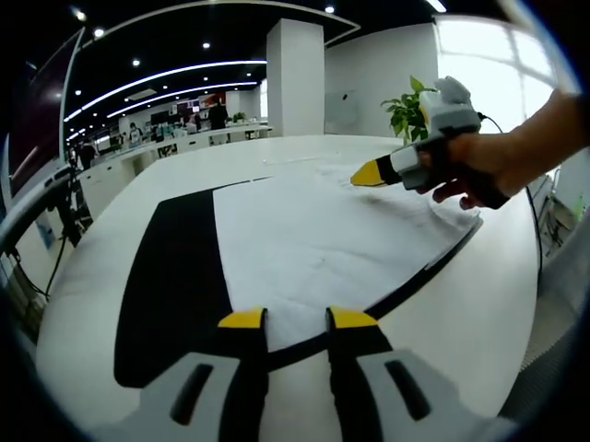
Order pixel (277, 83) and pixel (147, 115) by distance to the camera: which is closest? pixel (277, 83)
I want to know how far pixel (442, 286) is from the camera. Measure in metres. approximately 0.13 metres
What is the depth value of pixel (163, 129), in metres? approximately 3.93 metres
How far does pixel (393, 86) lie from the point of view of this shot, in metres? approximately 2.07 metres
